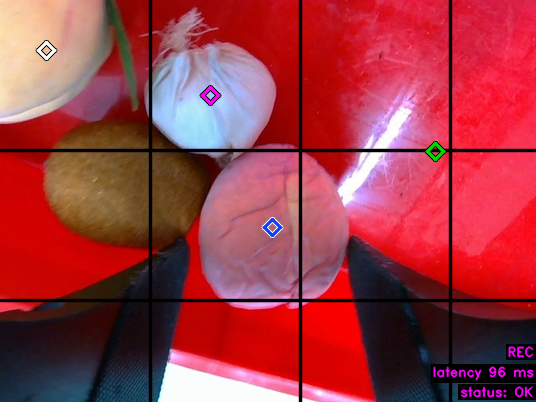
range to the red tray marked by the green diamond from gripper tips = 3.6 inches
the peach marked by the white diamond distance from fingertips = 4.1 inches
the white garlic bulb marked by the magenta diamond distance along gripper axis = 0.6 inches
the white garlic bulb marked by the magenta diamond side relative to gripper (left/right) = left
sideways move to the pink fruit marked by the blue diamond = right 0.1 inches
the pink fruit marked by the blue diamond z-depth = 4.6 inches
